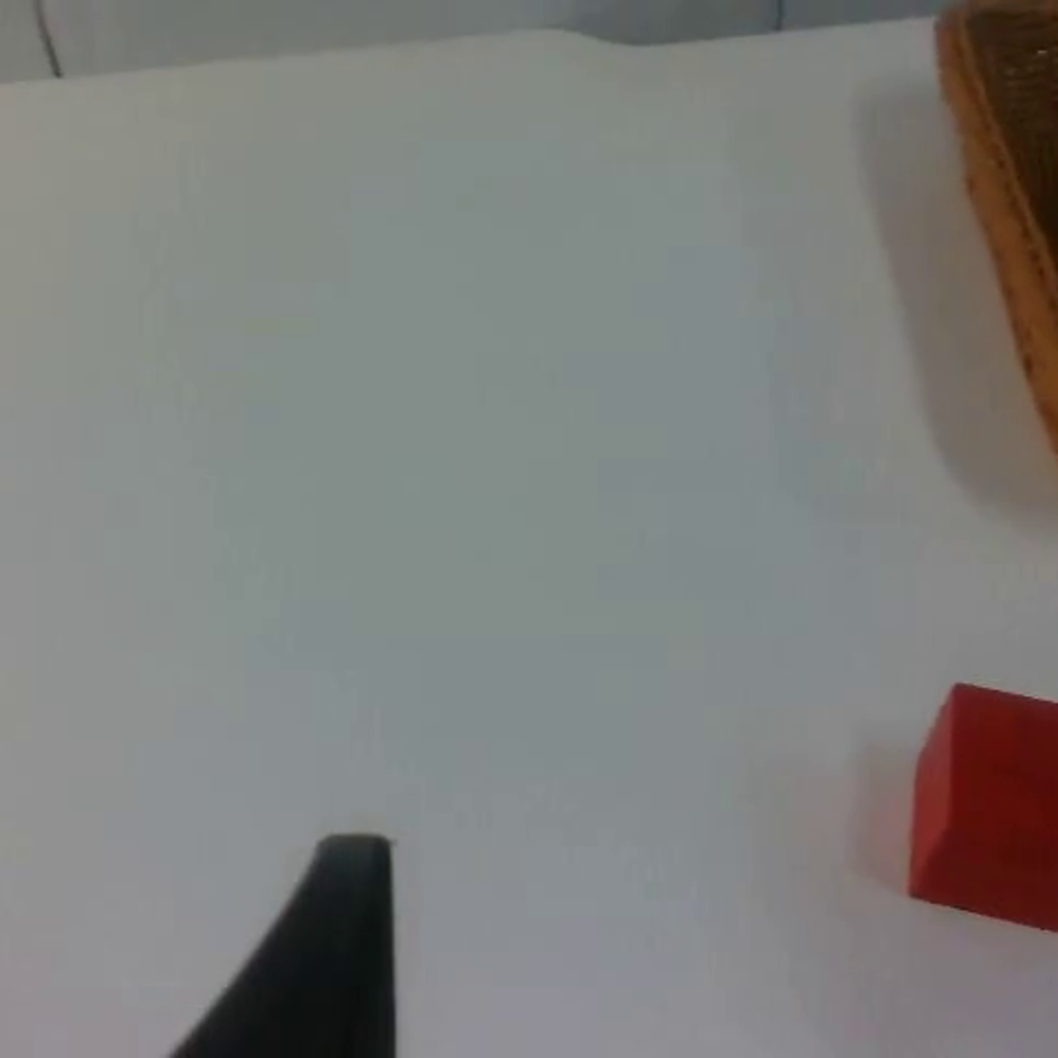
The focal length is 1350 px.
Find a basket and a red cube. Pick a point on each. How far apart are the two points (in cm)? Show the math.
Basket: pixel (1039, 287), depth ≈ 50.4 cm
Red cube: pixel (1017, 807), depth ≈ 38.6 cm
Offset across the image ≈ 18.0 cm
Depth offset = 50.4 - 38.6 = 11.8 cm
Distance = sqrt(offset across the image^2 + depth offset^2) = sqrt(18.0^2 + 11.8^2) = 21.5 cm
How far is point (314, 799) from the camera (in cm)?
44.9
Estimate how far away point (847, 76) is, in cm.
71.0
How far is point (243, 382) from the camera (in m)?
0.578
